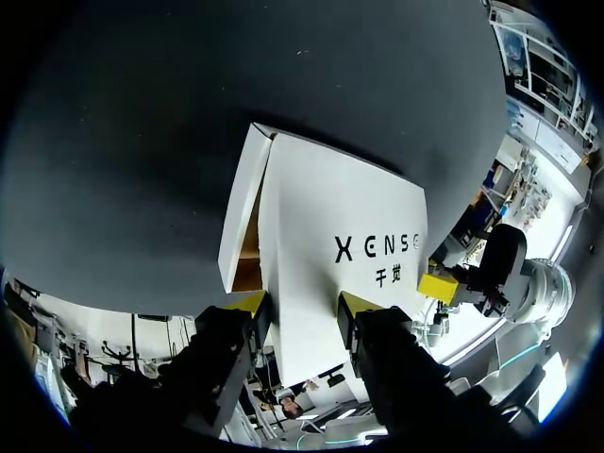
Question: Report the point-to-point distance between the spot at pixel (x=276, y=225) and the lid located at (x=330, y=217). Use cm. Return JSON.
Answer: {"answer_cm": 3.6}

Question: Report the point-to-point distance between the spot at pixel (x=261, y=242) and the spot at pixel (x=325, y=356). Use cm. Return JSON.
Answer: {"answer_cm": 9.7}

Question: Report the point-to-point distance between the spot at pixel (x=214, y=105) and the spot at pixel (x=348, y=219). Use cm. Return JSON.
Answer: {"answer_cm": 11.7}

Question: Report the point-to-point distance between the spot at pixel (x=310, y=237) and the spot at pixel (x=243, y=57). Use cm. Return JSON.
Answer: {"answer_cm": 12.2}

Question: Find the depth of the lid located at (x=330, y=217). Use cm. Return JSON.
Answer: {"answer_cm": 12.2}

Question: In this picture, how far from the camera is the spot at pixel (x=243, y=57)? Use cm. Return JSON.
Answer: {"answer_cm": 8.9}

